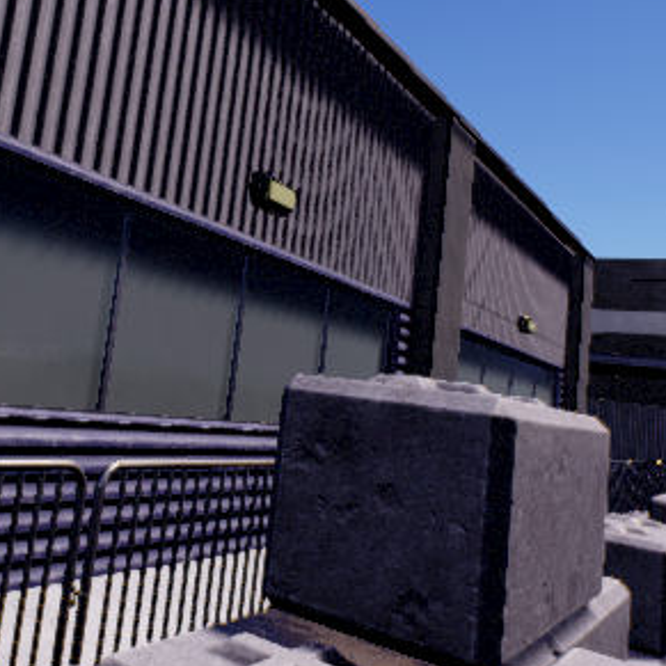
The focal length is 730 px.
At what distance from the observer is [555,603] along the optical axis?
3.52 meters

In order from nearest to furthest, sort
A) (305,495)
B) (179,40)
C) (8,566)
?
(8,566) → (305,495) → (179,40)

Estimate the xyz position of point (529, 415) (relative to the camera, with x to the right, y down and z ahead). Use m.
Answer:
(0.73, 0.31, 3.12)

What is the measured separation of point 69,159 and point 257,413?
3025mm

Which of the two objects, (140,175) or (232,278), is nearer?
(140,175)

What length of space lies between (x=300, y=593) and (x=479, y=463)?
3.02 ft

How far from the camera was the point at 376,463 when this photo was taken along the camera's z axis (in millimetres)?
3040

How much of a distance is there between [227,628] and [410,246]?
664 centimetres

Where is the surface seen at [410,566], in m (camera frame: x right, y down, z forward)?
(0.26, 0.86, 2.93)

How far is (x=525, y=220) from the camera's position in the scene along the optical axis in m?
13.3

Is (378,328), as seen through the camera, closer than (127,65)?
No

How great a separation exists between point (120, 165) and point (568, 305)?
43.2ft

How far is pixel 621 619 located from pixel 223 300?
341 centimetres

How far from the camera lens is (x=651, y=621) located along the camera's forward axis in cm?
758

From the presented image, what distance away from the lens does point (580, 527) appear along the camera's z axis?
393 centimetres

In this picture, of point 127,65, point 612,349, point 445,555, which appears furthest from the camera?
point 612,349

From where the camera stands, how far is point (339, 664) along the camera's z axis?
8.80ft

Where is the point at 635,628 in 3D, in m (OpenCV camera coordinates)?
(2.64, 2.65, 7.63)

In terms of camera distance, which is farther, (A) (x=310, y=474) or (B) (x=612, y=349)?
(B) (x=612, y=349)

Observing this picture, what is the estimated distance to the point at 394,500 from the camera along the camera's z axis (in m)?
2.99

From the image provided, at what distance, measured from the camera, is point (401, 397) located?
10.0ft

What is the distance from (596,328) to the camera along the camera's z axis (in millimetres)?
37627

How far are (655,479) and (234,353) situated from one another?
12409mm
